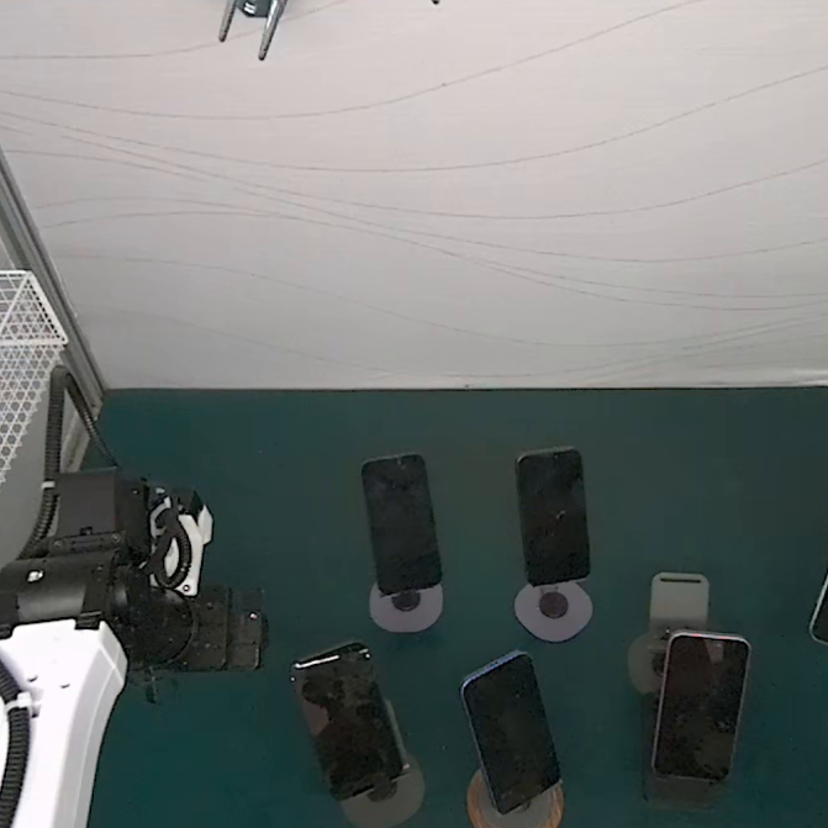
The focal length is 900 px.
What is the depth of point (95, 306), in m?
1.168
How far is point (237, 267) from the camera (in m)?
1.113
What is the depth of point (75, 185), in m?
1.023
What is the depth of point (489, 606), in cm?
102.0
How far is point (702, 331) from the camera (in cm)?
122.6
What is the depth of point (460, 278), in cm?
112.5
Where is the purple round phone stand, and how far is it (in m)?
(553, 612), 1.023 m
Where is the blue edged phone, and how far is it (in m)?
(505, 711), 0.791 m
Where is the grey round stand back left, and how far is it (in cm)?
(417, 611), 102.5 cm
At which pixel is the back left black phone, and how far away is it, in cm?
(402, 529), 96.0 cm
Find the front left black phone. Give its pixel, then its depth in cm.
(369, 743), 85.0 cm
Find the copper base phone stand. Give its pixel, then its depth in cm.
(529, 823), 86.3 cm
